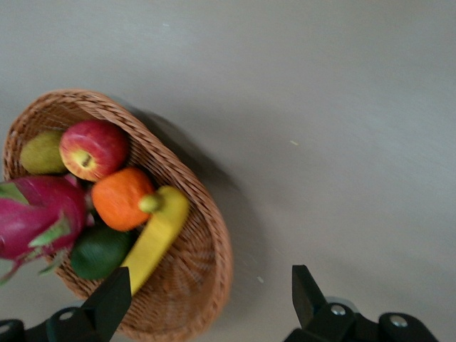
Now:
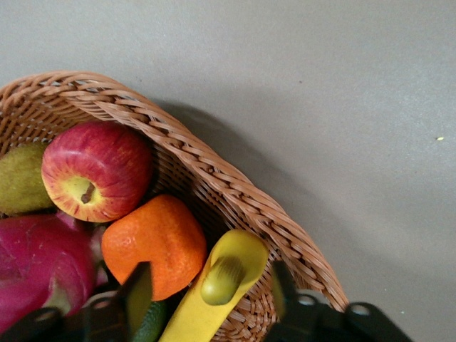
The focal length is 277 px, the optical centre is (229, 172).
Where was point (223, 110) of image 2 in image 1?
[174, 118]
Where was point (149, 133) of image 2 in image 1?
[124, 128]
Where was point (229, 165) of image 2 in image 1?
[167, 149]
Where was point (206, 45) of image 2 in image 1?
[166, 77]
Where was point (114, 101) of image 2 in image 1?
[106, 109]
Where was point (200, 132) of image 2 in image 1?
[160, 130]
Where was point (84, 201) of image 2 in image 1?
[84, 166]
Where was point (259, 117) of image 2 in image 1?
[195, 123]
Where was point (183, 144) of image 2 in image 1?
[143, 135]
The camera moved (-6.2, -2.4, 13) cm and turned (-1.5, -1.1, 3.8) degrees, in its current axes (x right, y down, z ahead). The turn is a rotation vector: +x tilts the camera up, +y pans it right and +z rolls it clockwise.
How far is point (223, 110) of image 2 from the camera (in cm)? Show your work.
In image 1: (174, 118)
Lens distortion: small
With the camera's turn undone = (174, 118) rotated by (1.5, 1.1, -3.8) degrees = (176, 114)
Shift in x = 176 - 223 = -47 px
Pixels from centre = 176 - 229 = -53 px
Depth = (focal length × move right - pixels from centre × move ahead) / shift = (277 × (-6.2) - (-53) × 13) / (-47) = (-1717.4 - (-689)) / (-47) = -1028.4 / (-47) = 21.9 cm
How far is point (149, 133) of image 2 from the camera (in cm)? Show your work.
In image 1: (124, 128)
Lens distortion: small
With the camera's turn undone = (124, 128) rotated by (1.5, 1.1, -3.8) degrees = (127, 128)
Shift in x = 127 - 149 = -22 px
Pixels from centre = 127 - 229 = -102 px
Depth = (focal length × move right - pixels from centre × move ahead) / shift = (277 × (-6.2) - (-102) × 13) / (-22) = (-1717.4 - (-1326)) / (-22) = -391.4 / (-22) = 17.8 cm
